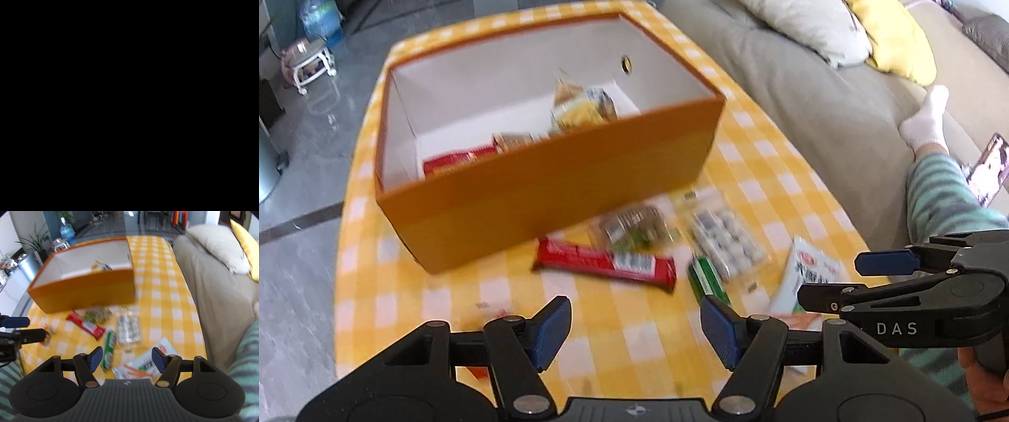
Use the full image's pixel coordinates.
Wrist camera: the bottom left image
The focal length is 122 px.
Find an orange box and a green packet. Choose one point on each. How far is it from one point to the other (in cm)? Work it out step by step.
Orange box: at (84, 292), depth ≈ 26.8 cm
Green packet: at (109, 348), depth ≈ 24.4 cm
Difference in the image plane ≈ 14.1 cm
Depth difference = 26.8 − 24.4 = 2.4 cm
Total distance = √(difference in the image plane² + depth difference²) = √(14.1² + 2.4²) = 14.3 cm
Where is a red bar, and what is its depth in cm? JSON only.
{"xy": [87, 325], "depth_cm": 27.8}
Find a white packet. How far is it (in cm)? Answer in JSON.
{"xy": [142, 365], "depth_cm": 22.7}
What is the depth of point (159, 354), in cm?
11.1
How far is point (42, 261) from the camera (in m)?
1.33
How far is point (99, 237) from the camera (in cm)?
174.0
